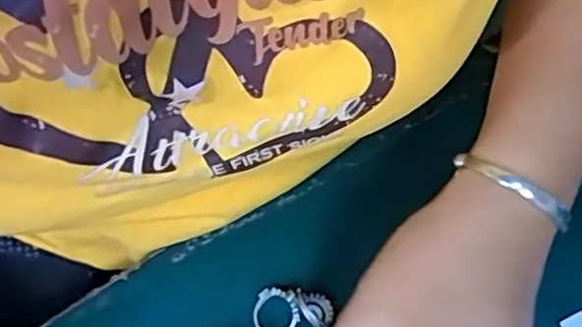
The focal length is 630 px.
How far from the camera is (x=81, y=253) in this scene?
0.35 m

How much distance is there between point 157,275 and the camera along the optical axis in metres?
0.33

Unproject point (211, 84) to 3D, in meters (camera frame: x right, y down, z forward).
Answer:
(-0.025, -0.027, 0.211)

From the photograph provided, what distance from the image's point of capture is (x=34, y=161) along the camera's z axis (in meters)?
0.22

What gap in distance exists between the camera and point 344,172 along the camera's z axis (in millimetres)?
329

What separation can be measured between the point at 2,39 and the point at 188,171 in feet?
0.25

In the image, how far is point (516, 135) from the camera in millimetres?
263

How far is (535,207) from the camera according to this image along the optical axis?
229mm

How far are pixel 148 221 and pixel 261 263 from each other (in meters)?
0.06

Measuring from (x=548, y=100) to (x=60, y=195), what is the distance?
0.20 m

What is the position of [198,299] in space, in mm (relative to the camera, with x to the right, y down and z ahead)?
(-43, 64, 320)

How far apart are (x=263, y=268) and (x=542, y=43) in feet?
0.56

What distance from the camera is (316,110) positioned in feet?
0.73

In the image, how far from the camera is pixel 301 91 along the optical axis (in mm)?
216

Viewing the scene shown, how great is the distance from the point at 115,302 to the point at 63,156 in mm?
126

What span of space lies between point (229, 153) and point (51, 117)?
0.06 metres

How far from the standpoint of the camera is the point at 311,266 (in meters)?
0.32

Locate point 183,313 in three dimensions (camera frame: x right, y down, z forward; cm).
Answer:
(-4.9, 7.1, 31.9)
